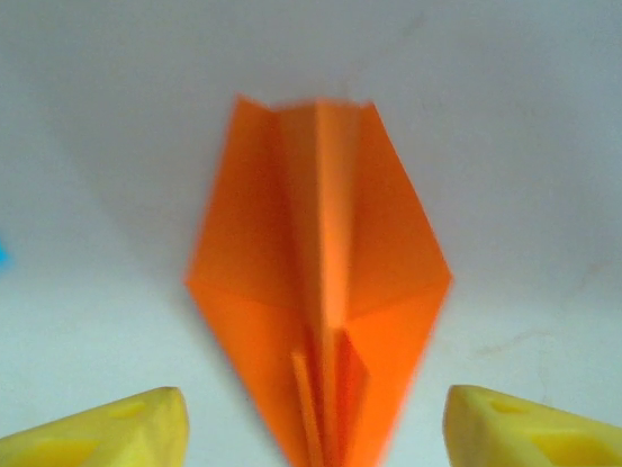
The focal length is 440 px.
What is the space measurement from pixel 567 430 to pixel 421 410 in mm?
157

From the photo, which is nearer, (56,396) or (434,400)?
(56,396)

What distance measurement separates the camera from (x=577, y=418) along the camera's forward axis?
7.4 centimetres

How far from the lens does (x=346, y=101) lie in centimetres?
23.5

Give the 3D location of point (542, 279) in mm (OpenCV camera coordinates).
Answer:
(124, 25, 236)

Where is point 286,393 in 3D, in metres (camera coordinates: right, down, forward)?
(-0.011, 0.072, 0.197)

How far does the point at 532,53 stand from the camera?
25.7cm

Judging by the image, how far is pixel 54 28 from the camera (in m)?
0.219

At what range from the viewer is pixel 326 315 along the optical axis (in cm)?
18.5

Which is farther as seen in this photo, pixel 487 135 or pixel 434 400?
pixel 487 135

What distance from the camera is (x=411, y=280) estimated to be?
0.734 feet

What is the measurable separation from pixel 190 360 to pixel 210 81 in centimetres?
13.9

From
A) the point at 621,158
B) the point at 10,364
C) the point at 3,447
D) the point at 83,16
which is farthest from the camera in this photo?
the point at 621,158

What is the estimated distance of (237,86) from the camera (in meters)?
0.228

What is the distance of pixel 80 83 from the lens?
217 millimetres

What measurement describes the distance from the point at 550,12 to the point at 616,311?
17.6 centimetres

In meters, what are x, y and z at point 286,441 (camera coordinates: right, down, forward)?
(-0.011, 0.094, 0.197)

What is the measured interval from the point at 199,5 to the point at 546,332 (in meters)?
0.250

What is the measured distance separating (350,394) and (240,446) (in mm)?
60

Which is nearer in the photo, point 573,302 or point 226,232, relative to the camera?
point 226,232

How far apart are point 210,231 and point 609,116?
0.236 meters

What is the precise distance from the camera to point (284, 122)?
0.214 meters

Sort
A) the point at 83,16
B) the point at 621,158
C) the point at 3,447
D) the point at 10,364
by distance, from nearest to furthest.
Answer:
the point at 3,447 → the point at 10,364 → the point at 83,16 → the point at 621,158
